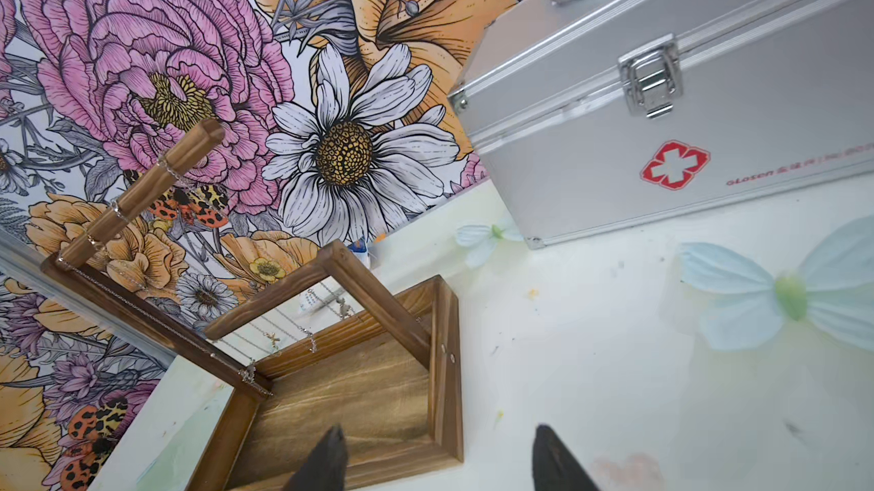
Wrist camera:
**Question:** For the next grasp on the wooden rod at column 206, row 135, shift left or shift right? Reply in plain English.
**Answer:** Left.

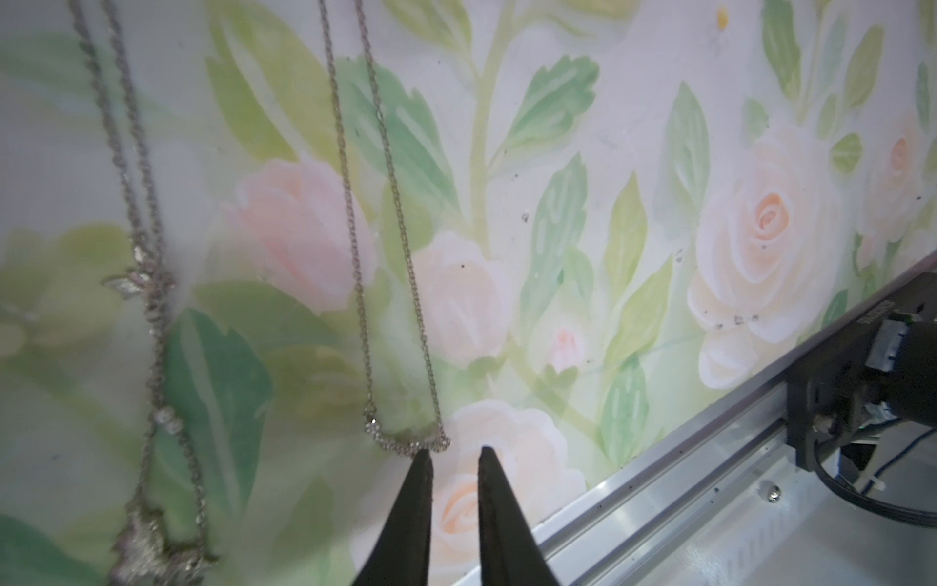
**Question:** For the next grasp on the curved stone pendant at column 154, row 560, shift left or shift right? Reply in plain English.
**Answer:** Left.

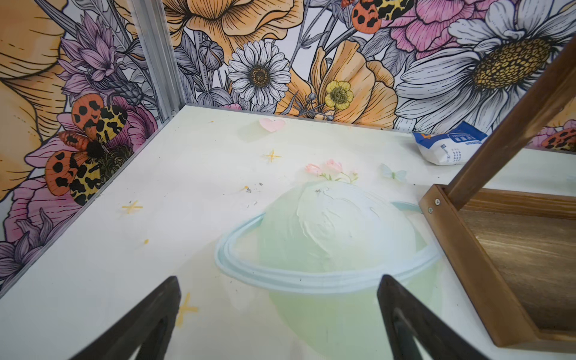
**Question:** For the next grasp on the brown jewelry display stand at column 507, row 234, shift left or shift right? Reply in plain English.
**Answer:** Right.

